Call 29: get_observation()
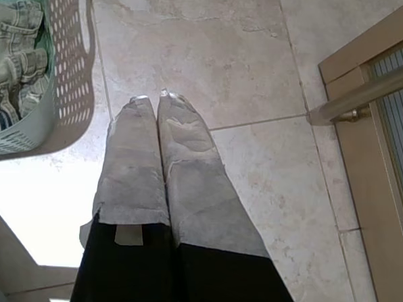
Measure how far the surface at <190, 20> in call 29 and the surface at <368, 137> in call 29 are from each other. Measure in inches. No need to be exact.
13 inches
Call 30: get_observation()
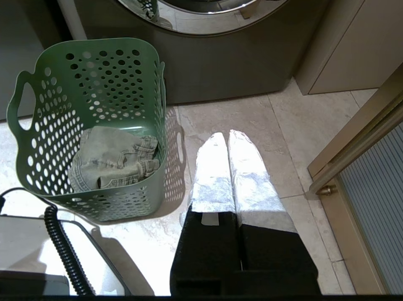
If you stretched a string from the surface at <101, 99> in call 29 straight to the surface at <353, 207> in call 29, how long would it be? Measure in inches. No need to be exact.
17 inches
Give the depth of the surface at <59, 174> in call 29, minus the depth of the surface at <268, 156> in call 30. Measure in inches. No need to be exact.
-7 inches
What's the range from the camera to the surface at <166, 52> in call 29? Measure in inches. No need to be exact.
29 inches
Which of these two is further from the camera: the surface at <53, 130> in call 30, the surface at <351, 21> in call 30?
the surface at <351, 21> in call 30
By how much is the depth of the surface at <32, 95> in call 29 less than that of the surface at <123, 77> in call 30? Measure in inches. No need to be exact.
5 inches
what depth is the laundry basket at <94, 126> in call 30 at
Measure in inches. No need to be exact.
33 inches
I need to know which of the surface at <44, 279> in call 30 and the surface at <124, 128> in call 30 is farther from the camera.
the surface at <124, 128> in call 30
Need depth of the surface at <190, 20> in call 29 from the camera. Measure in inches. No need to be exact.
29 inches
